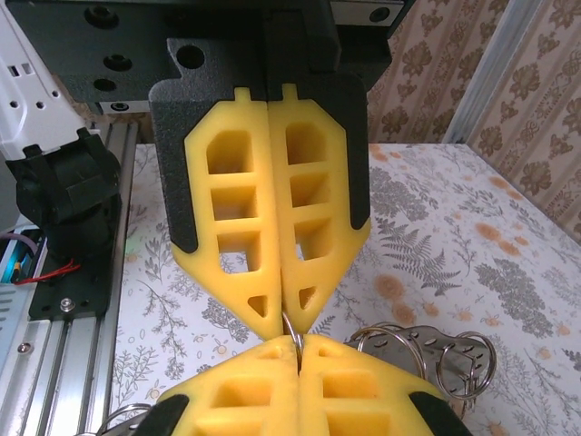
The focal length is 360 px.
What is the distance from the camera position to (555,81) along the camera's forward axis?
25.85 inches

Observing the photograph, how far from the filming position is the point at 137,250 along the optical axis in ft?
1.446

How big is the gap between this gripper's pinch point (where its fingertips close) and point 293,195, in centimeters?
4.1

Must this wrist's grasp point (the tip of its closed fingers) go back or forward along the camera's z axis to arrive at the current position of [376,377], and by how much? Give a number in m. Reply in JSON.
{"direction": "back", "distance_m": 0.024}

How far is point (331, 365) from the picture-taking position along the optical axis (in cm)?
7.3

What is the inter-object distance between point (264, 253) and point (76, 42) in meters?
0.066

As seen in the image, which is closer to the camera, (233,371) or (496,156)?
(233,371)

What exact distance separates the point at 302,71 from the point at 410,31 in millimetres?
716

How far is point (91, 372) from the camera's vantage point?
327 mm

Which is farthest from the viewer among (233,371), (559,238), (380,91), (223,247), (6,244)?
(380,91)

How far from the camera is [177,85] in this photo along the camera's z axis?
0.259 ft

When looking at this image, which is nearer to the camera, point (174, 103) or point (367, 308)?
point (174, 103)

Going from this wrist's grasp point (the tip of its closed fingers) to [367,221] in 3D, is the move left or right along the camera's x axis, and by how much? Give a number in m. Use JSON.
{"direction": "right", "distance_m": 0.018}

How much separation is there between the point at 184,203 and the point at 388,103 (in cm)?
77.8

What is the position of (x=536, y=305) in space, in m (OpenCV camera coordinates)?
(0.329, 0.119, 0.473)

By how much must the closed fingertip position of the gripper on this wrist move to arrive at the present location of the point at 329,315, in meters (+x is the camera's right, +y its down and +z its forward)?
(0.041, 0.078, 0.318)

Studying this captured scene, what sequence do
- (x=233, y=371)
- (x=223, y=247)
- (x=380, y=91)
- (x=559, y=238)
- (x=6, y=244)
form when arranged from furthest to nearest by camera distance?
(x=380, y=91) → (x=559, y=238) → (x=6, y=244) → (x=223, y=247) → (x=233, y=371)

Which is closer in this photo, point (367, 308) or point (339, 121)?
point (339, 121)

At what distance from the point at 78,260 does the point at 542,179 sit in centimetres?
80.0

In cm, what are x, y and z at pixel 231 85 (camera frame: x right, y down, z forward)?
(-1.4, -3.1, 8.2)

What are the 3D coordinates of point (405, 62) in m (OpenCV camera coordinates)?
(0.230, -0.319, 0.723)

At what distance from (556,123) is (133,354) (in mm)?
787

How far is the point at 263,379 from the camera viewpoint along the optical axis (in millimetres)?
70

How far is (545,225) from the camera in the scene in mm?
618

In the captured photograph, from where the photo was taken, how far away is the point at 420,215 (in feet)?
1.911

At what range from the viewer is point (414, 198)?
619 mm

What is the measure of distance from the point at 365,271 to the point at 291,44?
416mm
